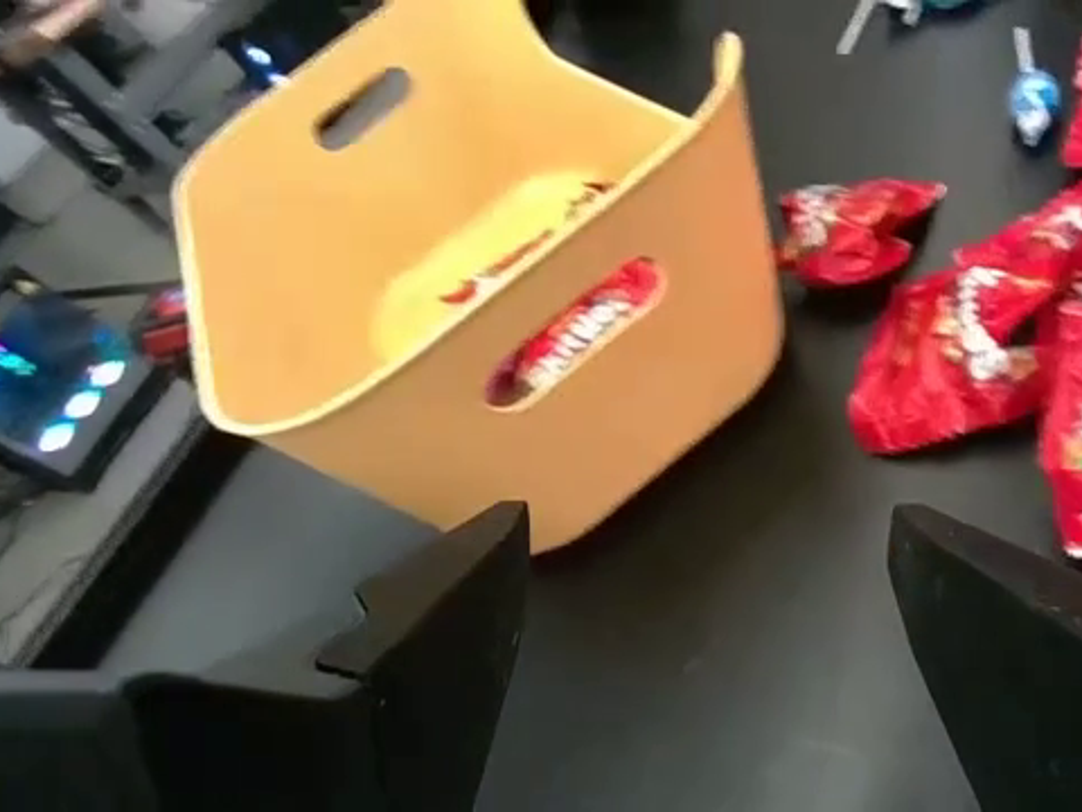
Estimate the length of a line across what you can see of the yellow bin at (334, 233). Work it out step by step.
Real span ~ 19.4 cm
Edge pixels: (189, 310), (767, 239)
Apparent span = sqrt((767 - 189)**2 + (310 - 239)**2) = 582 px
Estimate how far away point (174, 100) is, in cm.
309.9
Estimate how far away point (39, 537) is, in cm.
216.6
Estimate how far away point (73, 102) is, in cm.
274.5
